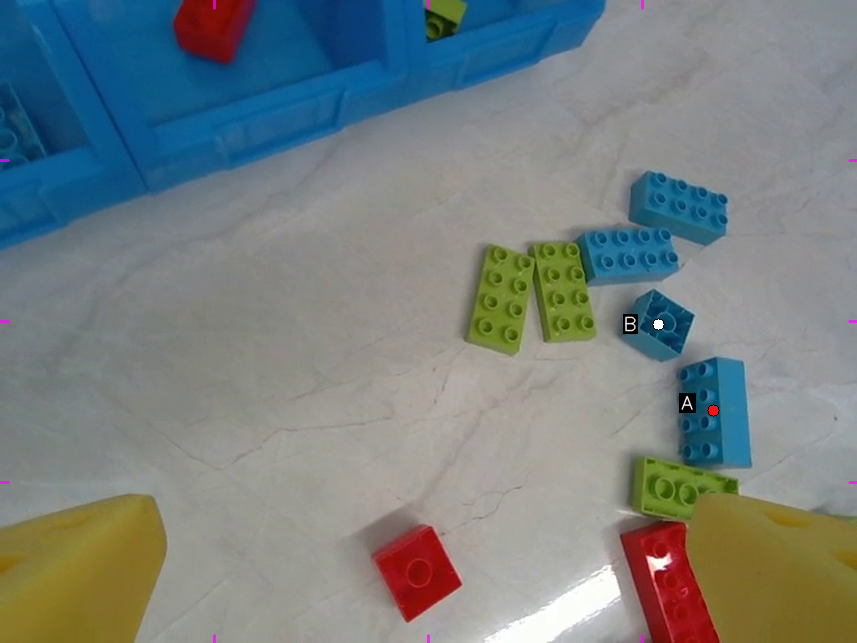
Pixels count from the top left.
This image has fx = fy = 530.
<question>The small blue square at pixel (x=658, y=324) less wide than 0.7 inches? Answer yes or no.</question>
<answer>no</answer>
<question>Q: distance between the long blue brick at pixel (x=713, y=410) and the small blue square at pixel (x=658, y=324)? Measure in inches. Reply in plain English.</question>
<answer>Roughly 2 inches.</answer>
